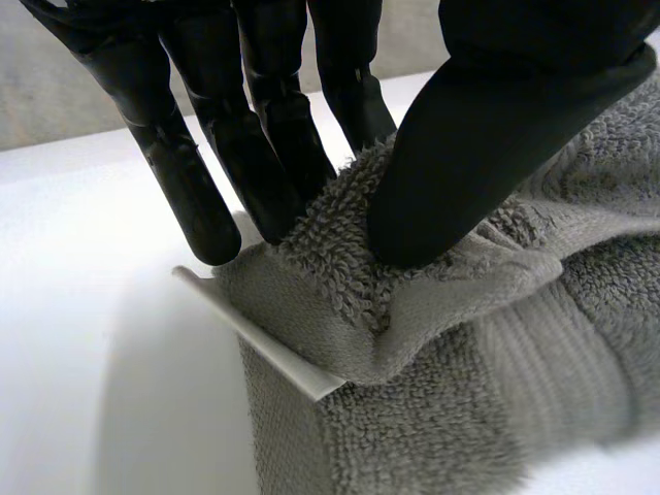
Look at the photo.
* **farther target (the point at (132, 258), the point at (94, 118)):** The point at (94, 118)
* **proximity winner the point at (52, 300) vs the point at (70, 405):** The point at (70, 405)
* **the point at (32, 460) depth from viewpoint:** 14.1 cm
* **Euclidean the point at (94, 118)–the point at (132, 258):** 38.5 cm
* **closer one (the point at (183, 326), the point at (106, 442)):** The point at (106, 442)
